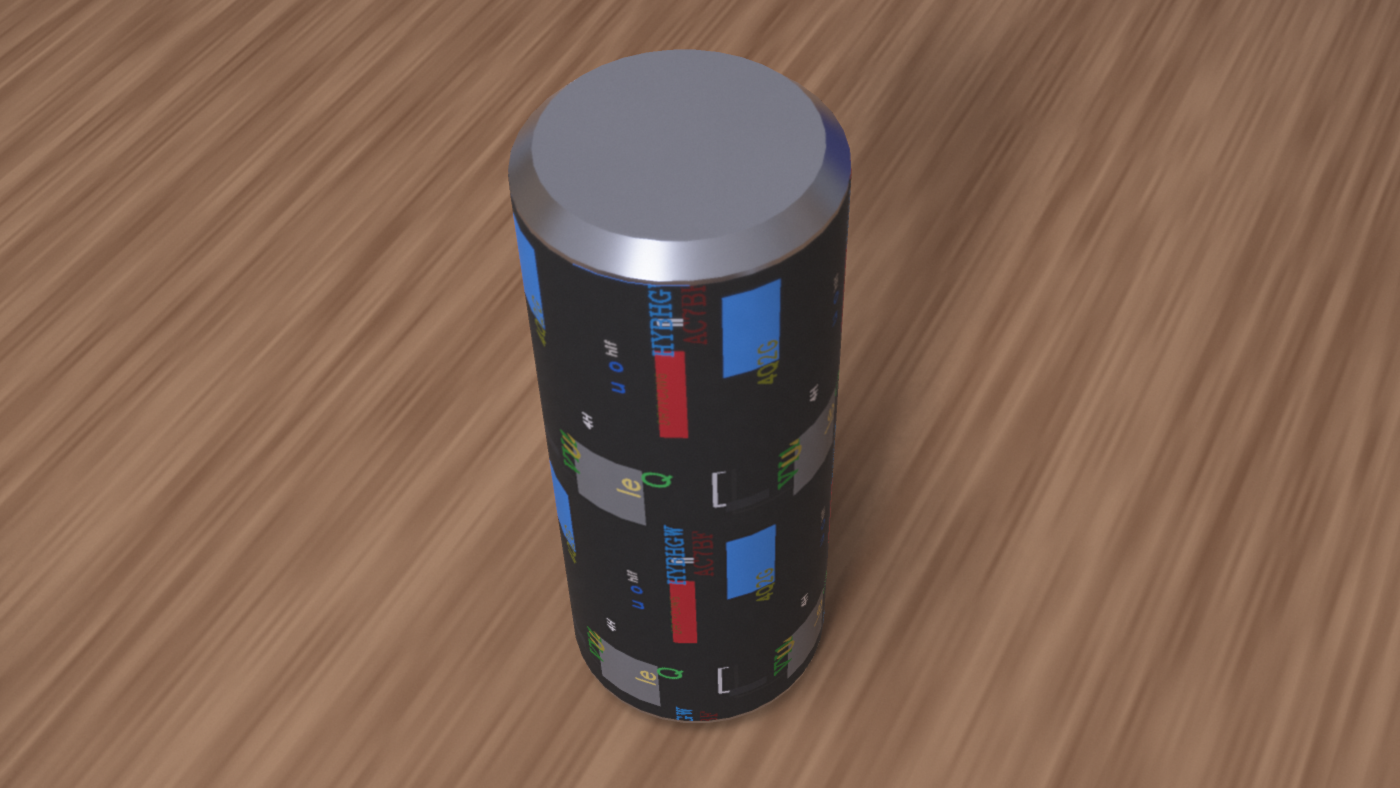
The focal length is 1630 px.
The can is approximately 50 millimetres in width.
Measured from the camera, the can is 249 millimetres away.
